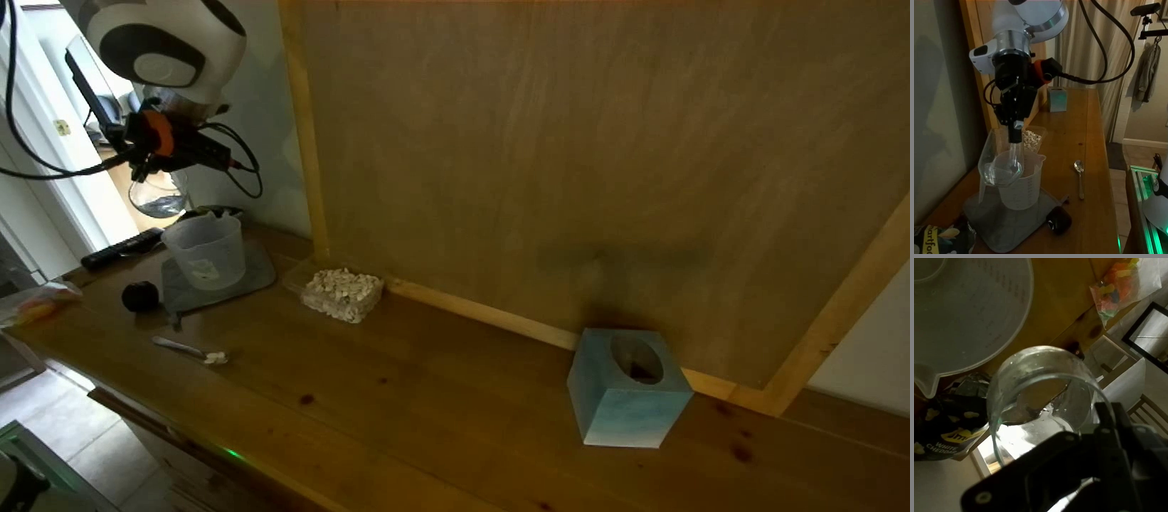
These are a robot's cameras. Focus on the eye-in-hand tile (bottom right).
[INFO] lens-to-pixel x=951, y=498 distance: 44.3 cm
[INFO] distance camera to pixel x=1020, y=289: 20.8 cm
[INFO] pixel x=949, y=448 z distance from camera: 38.1 cm
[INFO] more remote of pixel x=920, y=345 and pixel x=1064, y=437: Pixel x=920, y=345
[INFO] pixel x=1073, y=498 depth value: 8.7 cm
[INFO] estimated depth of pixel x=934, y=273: 27.4 cm
